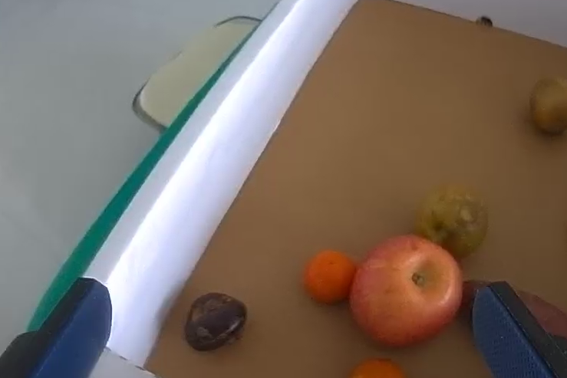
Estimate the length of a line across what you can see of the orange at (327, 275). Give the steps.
True size ≈ 3.5 cm
Edges: (319, 303), (336, 250)
Apparent size = √((336 − 319)² + (303 − 250)²) = 56 px
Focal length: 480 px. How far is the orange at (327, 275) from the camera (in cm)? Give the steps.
Distance from the camera = focal length × true size / apparent size = 480 × 3.5 / 56 = 30.0 cm
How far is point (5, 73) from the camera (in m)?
1.367
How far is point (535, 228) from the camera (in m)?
0.317
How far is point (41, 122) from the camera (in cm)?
121.5
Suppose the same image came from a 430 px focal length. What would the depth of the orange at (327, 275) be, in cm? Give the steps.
Distance from the camera = focal length × true size / apparent size = 430 × 3.5 / 56 = 26.9 cm
